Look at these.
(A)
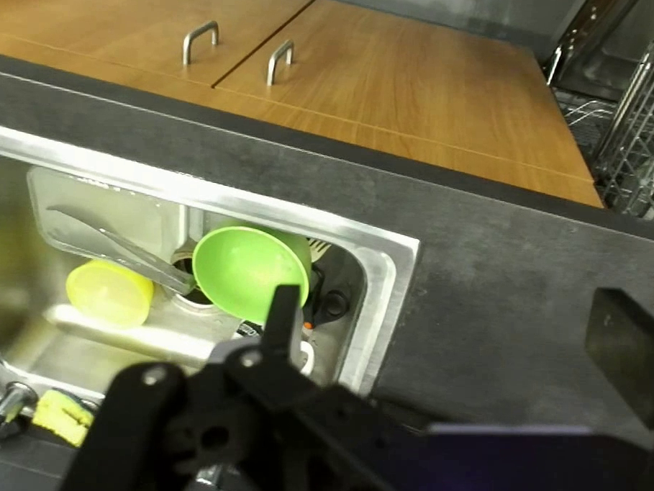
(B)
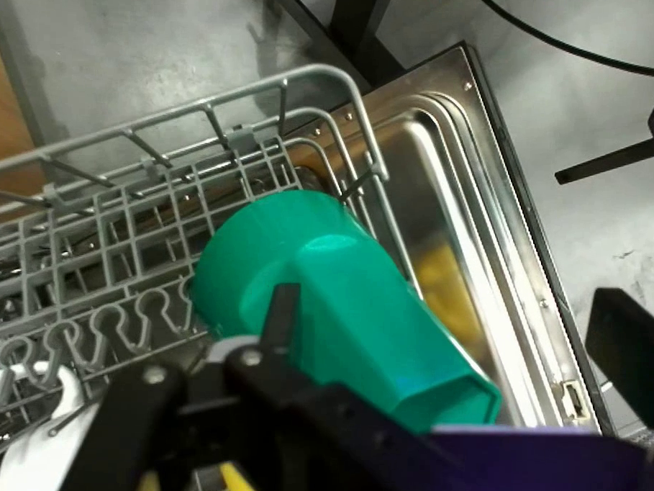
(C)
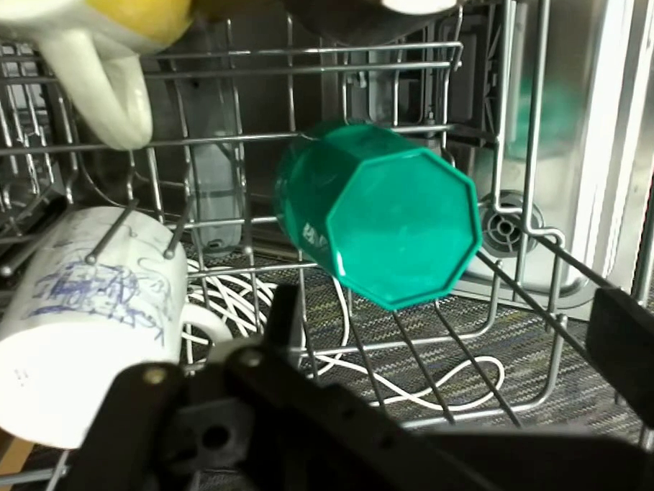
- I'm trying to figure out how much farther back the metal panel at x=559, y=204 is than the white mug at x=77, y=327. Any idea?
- Roughly 14.9cm.
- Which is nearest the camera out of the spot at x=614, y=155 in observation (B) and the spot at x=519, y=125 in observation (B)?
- The nearer one is the spot at x=614, y=155 in observation (B).
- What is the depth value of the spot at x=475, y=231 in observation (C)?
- Approximately 21.0cm.
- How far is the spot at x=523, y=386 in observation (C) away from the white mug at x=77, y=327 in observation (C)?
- That's roughly 120.0cm.
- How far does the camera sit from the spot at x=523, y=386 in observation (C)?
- The depth is 123.9cm.
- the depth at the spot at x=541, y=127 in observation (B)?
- That's 104.5cm.
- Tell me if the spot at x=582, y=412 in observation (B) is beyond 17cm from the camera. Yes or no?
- Yes.
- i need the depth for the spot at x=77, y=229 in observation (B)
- Estimated at 26.0cm.
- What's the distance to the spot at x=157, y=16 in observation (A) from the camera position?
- The camera is 79.9cm from the spot at x=157, y=16 in observation (A).
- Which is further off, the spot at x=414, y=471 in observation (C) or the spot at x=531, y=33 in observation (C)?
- The spot at x=531, y=33 in observation (C) is further away.
